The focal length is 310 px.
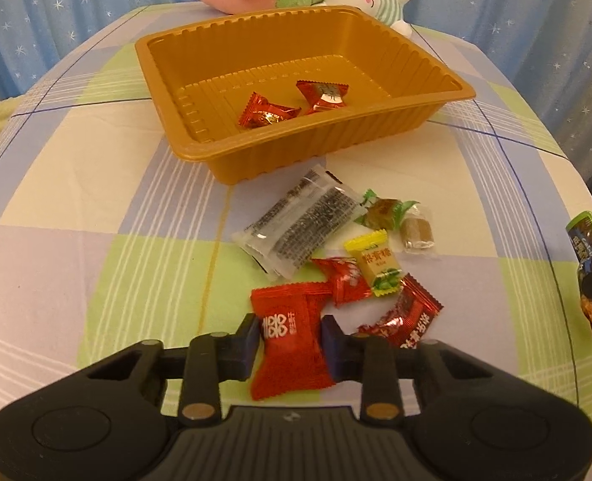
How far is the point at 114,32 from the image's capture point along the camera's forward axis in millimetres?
414

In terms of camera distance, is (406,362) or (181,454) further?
(406,362)

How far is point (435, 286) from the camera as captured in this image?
0.20 m

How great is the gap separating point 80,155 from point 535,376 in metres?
0.43

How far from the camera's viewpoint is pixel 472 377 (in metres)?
0.07

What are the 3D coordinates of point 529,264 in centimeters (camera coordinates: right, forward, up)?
(20.5, 22.0, -2.0)

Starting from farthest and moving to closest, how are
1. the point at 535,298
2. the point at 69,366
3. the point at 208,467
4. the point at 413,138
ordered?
1. the point at 413,138
2. the point at 535,298
3. the point at 69,366
4. the point at 208,467

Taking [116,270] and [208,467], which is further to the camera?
[116,270]

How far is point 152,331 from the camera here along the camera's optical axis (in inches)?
6.61

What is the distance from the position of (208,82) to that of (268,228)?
219 mm

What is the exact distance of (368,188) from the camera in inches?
9.65

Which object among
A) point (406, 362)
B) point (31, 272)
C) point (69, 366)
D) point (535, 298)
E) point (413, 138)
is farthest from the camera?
point (413, 138)

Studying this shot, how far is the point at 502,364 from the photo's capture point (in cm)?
17.2

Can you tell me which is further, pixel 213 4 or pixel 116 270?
pixel 213 4

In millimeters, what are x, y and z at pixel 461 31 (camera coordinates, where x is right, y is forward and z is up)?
(400, 556, 506)

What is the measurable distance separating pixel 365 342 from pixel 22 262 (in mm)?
251

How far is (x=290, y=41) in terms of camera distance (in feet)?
1.05

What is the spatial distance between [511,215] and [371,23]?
266mm

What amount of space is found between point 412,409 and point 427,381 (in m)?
0.10

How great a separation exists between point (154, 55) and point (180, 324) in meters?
0.26

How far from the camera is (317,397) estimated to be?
0.16m

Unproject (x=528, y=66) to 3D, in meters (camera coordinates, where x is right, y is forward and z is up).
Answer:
(0.678, 0.619, 0.509)

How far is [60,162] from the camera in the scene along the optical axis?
234 mm
